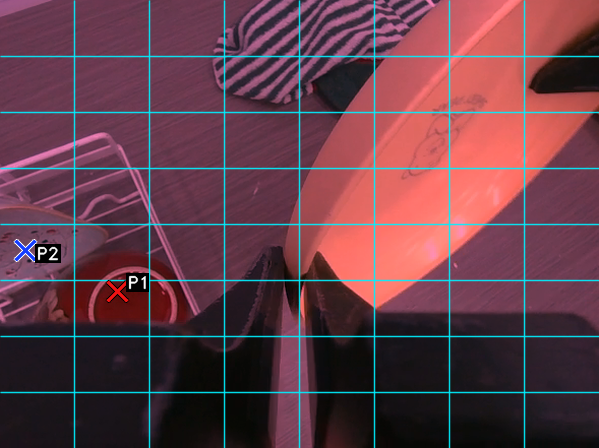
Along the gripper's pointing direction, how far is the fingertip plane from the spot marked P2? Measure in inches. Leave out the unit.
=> 3.4
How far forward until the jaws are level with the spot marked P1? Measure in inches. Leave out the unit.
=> 1.9
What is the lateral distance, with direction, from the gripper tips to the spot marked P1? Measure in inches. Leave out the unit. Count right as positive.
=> -4.8
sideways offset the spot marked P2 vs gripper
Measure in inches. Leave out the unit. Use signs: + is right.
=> -8.1
